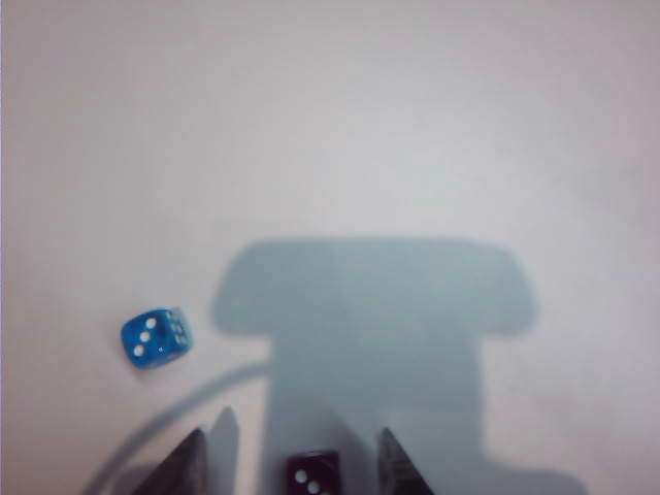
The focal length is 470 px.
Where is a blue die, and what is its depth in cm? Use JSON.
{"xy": [157, 335], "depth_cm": 11.6}
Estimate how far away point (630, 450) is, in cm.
11.2
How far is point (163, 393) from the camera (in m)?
0.122
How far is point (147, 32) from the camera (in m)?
0.154
